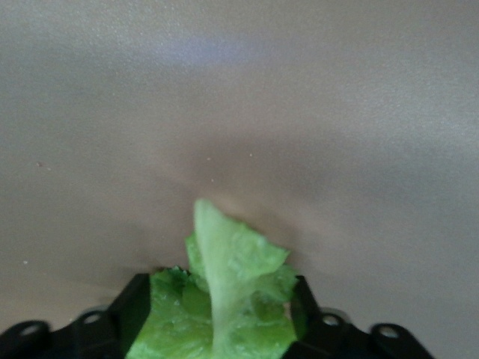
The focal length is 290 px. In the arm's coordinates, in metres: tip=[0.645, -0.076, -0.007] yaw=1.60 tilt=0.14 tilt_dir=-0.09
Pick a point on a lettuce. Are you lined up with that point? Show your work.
Lettuce: pixel (220, 310)
Spot straight below the gripper: (222, 286)
Offset right in the picture ≈ 0.002 m
Offset up in the picture ≈ 0.014 m (measured parallel to the ground, though from here the point appears below the landing spot)
Picture right, in the arm's axes = (cos(yaw), sin(yaw)) = (cos(1.60), sin(1.60)) = (-0.029, 1.000)
Picture up, in the arm's axes = (-sin(yaw), cos(yaw)) = (-1.000, -0.029)
Move = offset right × picture right + offset up × picture up = 0.002 × (-0.029, 1.000) + 0.014 × (-1.000, -0.029) = (-0.014, 0.002) m
Target = tip + move = (0.645, -0.076) + (-0.014, 0.002) = (0.631, -0.074) m
Distance to move = √((-0.014)² + 0.002²) = 0.014 m
Lined up (within 0.02 m)? 0.014 < 0.02, so yes
